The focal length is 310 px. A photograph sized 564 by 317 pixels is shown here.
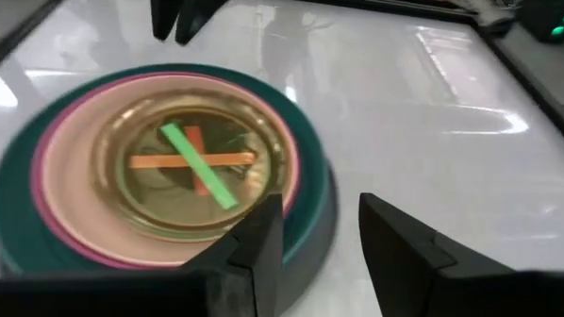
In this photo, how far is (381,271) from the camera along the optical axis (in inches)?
3.33

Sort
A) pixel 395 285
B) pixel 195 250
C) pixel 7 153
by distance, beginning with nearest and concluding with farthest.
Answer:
1. pixel 395 285
2. pixel 195 250
3. pixel 7 153

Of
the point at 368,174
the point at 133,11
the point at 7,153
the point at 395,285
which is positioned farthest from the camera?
the point at 133,11

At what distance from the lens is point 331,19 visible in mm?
541

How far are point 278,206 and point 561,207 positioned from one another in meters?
0.383

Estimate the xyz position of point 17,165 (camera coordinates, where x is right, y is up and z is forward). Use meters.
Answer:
(-0.195, -0.005, 0.227)

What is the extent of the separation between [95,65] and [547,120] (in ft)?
2.010

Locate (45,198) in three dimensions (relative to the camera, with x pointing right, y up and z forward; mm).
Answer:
(-153, -26, 199)

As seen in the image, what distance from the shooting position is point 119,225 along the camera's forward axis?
203 millimetres

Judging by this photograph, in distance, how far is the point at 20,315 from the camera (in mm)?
37

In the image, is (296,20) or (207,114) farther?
(296,20)

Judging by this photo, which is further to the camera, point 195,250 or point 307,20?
point 307,20

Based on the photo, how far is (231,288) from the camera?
0.046 meters

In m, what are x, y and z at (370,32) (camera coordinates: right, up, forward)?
(0.152, 0.217, 0.528)

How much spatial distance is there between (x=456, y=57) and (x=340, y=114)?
29.1cm

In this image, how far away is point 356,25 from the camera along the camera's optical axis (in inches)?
21.25

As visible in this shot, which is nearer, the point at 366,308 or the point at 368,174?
the point at 366,308

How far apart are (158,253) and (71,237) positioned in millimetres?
54

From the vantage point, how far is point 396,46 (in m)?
0.507

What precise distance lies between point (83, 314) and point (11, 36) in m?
0.506

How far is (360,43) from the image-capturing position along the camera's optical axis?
0.496 meters

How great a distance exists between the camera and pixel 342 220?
0.278 meters

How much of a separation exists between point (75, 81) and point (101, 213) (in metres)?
0.225
